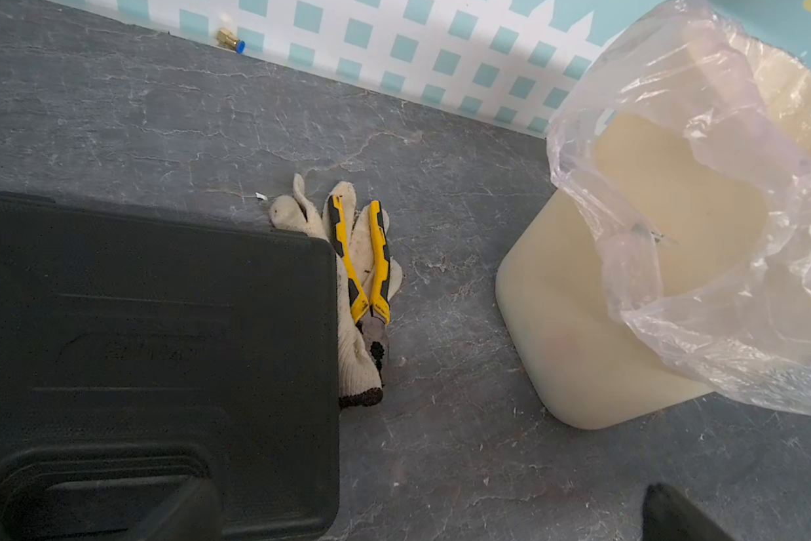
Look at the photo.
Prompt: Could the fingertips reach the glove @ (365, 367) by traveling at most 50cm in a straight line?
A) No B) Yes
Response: B)

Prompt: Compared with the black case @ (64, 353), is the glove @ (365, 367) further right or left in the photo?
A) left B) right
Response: B)

